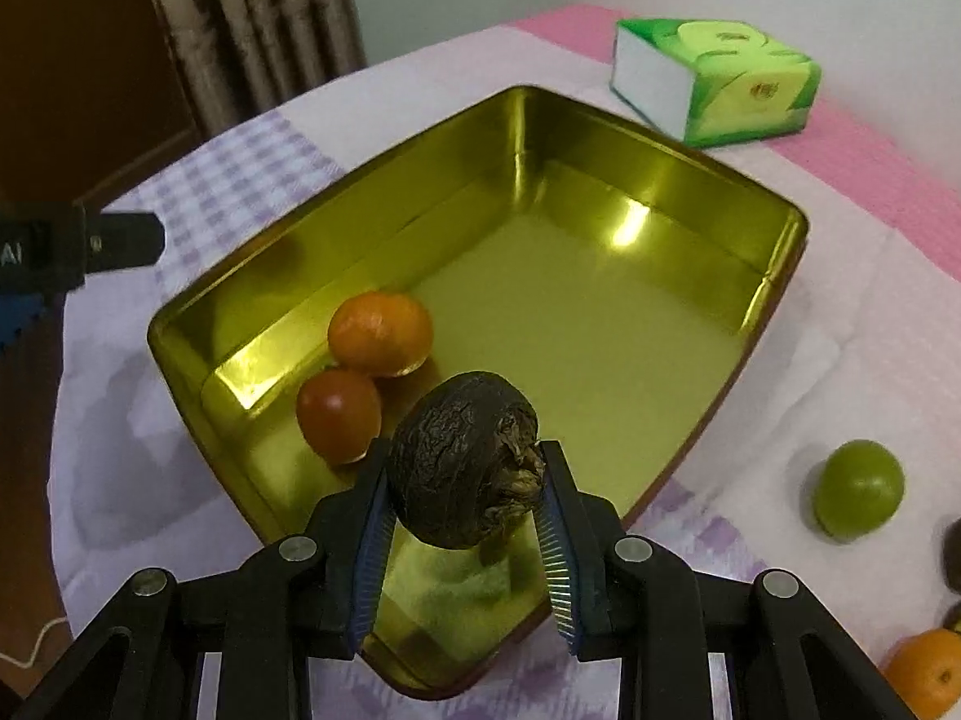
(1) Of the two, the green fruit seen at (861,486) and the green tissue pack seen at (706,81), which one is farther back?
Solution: I think the green tissue pack.
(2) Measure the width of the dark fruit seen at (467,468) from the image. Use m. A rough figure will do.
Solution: 0.03 metres, roughly.
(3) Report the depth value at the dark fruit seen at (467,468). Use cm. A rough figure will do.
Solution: I'd say 10 centimetres.
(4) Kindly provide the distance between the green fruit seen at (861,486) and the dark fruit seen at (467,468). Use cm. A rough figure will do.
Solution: It's about 14 centimetres.
